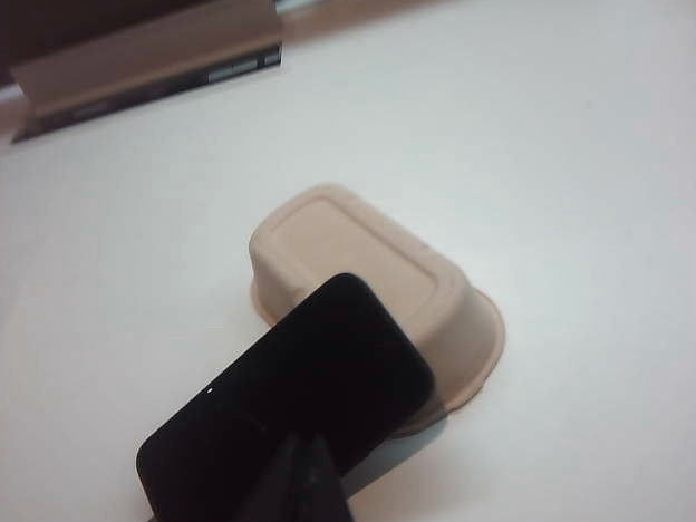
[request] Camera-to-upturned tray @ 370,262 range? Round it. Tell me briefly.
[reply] Estimated at 31 cm.
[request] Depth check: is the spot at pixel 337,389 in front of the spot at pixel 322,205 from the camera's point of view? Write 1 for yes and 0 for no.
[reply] 1
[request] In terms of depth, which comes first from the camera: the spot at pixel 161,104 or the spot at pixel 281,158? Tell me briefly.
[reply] The spot at pixel 281,158.
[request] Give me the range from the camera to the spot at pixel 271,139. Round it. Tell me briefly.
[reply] 52 cm.
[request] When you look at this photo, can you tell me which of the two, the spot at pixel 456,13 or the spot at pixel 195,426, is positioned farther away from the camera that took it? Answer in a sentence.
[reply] The more distant is the spot at pixel 456,13.
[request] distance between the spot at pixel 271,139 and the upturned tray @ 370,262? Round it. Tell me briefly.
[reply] Straight line: 26 cm.
